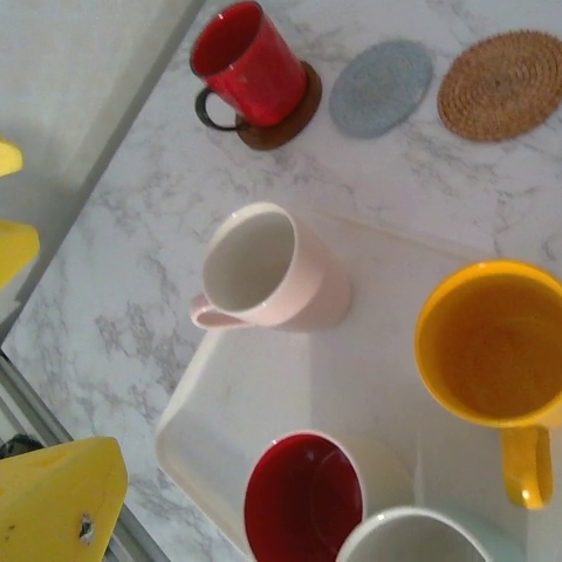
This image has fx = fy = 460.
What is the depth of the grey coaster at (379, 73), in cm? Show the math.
Actual size ≈ 11.1 cm
Opposite edges: (338, 130), (423, 45)
Apparent size = √((423 − 338)² + (130 − 45)²) = 120 px
Depth = focal length × actual size ÷ apparent size = 460 × 11.1 ÷ 120 = 42.5 cm
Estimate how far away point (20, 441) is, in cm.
51.2
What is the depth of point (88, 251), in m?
0.595
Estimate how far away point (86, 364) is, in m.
0.518
